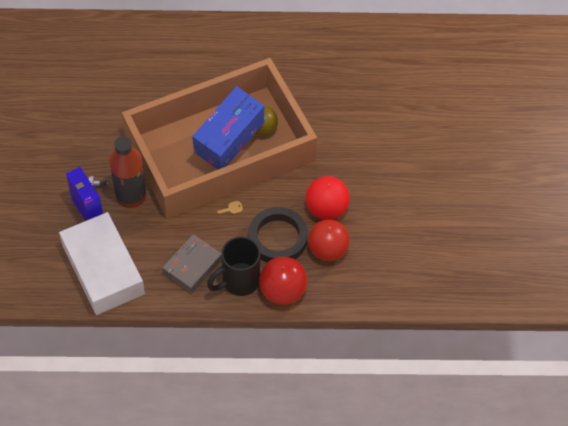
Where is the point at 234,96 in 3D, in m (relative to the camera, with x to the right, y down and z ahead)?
(-0.089, -0.208, 2.349)

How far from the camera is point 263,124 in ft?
7.919

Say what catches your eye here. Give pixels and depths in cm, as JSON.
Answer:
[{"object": "box", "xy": [192, 263], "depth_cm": 229.0}]

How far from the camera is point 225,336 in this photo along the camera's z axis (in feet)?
10.537

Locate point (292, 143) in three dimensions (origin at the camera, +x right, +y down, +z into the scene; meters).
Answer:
(0.015, -0.126, 2.364)

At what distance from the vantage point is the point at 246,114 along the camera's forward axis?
7.667 feet

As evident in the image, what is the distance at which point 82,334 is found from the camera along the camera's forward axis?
126.30 inches

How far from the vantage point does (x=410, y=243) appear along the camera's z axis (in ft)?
7.699

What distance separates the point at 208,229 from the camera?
2.355 m

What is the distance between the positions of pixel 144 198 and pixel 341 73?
0.467 metres

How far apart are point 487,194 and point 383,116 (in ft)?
0.830

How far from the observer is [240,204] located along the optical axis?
7.806ft

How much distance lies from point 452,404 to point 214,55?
1050 mm

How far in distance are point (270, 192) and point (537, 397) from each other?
81.0 cm

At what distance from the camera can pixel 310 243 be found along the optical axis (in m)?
2.293

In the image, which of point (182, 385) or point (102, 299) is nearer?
point (182, 385)

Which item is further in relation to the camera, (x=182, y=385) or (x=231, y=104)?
(x=231, y=104)

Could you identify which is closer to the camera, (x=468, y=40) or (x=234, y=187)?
(x=234, y=187)
